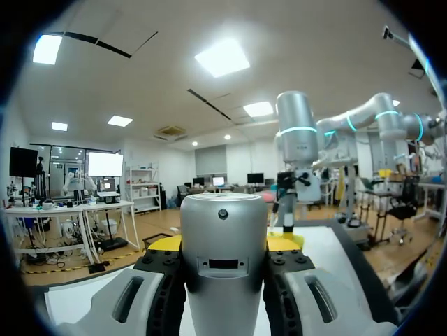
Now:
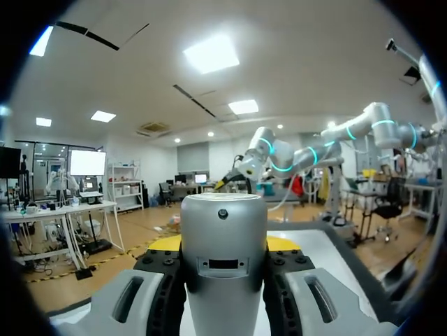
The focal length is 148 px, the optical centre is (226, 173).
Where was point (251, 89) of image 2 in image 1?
[264, 91]
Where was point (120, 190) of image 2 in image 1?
[138, 191]
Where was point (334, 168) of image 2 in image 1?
[348, 168]
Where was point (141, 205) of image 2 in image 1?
[159, 206]
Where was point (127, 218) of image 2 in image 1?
[144, 218]
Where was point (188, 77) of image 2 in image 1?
[201, 81]
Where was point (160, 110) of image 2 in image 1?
[176, 114]
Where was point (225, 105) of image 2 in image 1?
[240, 108]
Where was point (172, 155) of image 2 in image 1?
[190, 158]
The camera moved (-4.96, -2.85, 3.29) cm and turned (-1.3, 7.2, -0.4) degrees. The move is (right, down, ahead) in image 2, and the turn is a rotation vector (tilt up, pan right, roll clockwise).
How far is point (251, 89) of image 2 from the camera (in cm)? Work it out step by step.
Same point in image 1: (264, 91)
Lens distortion: too large to triangulate
Depth ≈ 247.7 cm
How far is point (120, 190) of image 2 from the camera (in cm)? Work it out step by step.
Same point in image 1: (138, 191)
Lens distortion: too large to triangulate
Depth ≈ 366.3 cm
